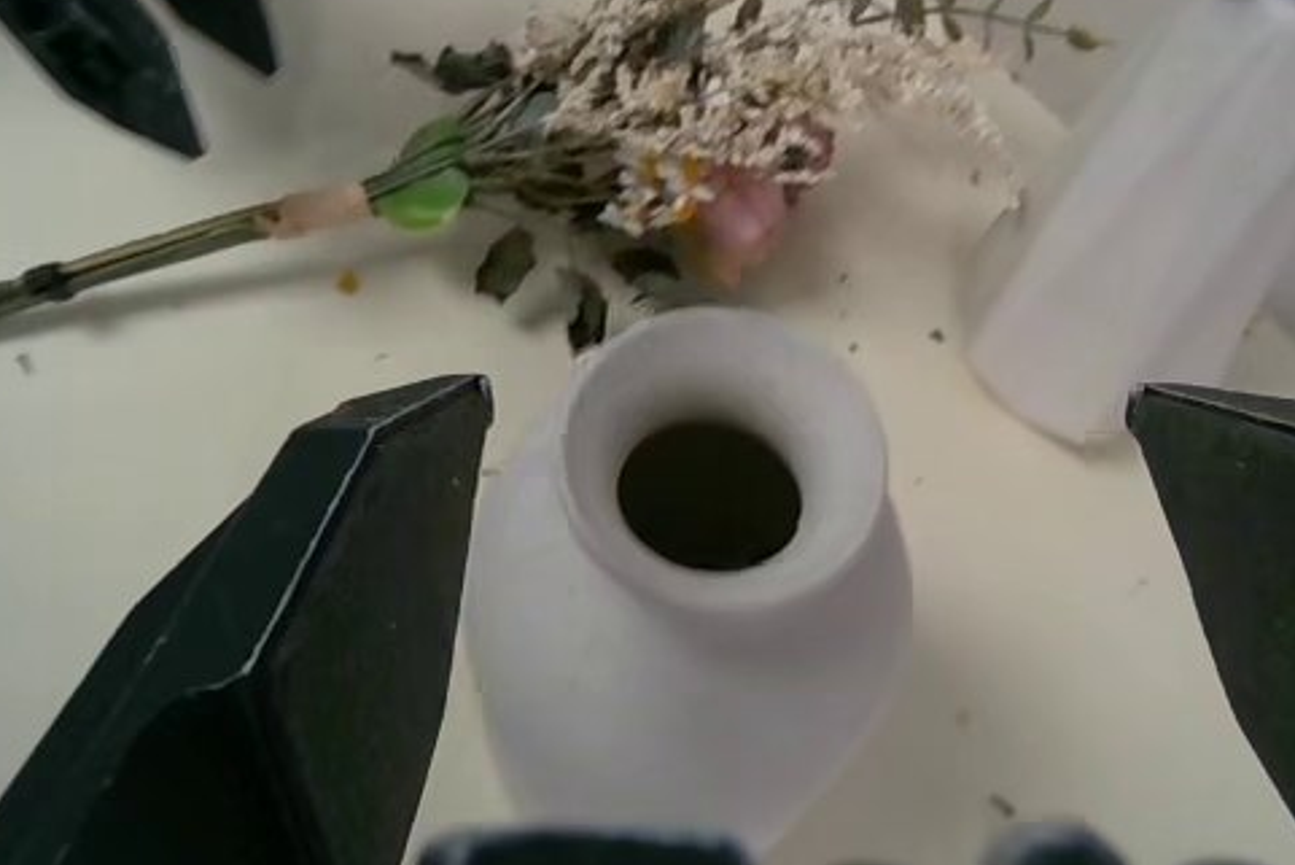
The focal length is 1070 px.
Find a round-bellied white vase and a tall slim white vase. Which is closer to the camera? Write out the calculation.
Round-bellied white vase: pixel (768, 696), depth ≈ 16.3 cm
Tall slim white vase: pixel (1132, 278), depth ≈ 29.4 cm
Comparison: 16.3 < 29.4
Closer to the camera: round-bellied white vase
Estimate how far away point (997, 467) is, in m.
0.321
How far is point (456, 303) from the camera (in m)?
0.324
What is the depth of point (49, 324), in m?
0.299
